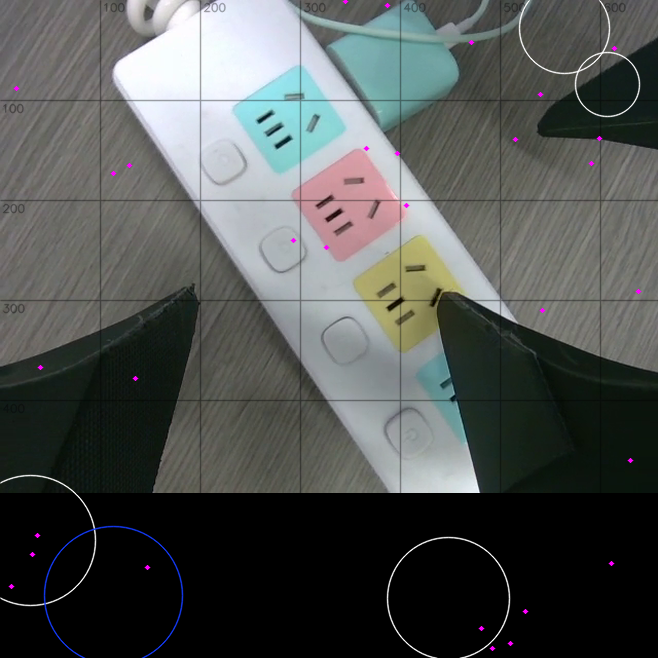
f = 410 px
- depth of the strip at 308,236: 156 millimeters
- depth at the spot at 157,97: 159 millimeters
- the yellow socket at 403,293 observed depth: 155 millimeters
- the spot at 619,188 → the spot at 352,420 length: 167 millimeters
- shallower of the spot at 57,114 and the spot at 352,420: the spot at 352,420
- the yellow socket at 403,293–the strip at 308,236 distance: 42 millimeters
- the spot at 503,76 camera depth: 196 millimeters
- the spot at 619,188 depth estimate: 193 millimeters
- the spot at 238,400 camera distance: 179 millimeters
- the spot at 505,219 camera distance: 190 millimeters
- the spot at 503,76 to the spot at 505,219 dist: 71 millimeters
